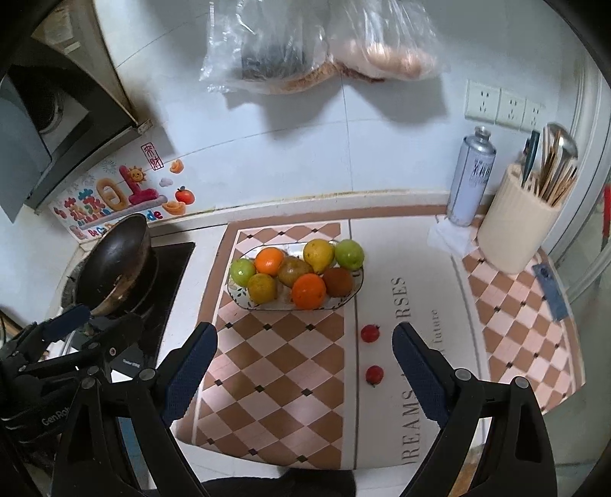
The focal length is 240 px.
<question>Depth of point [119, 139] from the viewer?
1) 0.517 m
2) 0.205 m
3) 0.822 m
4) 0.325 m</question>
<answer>4</answer>
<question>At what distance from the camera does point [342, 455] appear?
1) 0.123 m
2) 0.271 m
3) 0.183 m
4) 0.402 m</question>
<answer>2</answer>
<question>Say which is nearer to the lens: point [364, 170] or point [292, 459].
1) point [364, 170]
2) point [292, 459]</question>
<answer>2</answer>
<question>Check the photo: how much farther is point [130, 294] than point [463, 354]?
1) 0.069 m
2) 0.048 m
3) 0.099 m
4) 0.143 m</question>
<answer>3</answer>
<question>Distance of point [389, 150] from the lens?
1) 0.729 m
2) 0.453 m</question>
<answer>2</answer>
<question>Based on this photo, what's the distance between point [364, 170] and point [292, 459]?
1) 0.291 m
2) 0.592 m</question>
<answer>2</answer>
